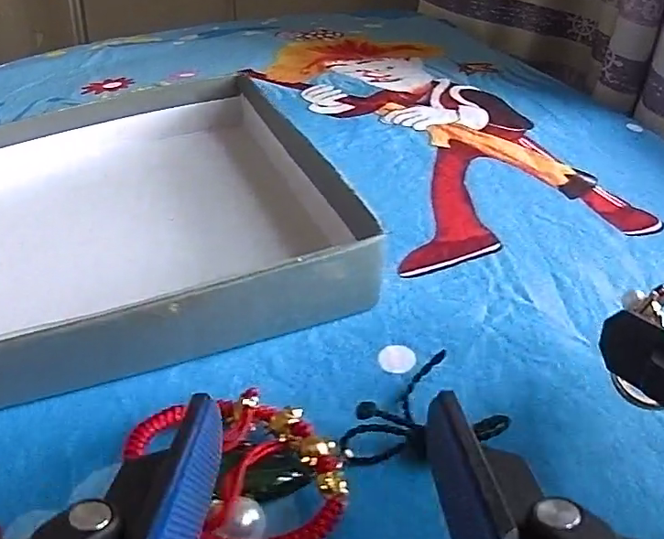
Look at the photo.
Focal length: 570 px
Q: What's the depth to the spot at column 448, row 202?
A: 26.2 cm
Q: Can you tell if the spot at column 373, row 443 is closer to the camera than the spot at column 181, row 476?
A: no
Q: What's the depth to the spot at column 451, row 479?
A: 9.2 cm
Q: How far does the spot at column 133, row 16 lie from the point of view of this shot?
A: 75.6 cm
